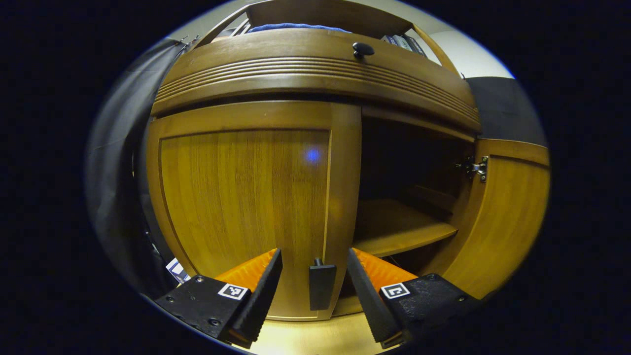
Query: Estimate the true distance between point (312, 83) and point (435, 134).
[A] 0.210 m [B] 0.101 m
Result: [A] 0.210 m
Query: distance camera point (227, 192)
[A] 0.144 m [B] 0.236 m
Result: [A] 0.144 m
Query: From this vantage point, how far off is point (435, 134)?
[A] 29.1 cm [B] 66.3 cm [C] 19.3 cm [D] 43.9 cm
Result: [C] 19.3 cm
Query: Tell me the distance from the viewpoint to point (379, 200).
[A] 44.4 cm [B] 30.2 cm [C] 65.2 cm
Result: [A] 44.4 cm
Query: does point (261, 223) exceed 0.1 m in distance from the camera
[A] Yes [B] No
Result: [A] Yes
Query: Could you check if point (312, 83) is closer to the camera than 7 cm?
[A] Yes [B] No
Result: [B] No
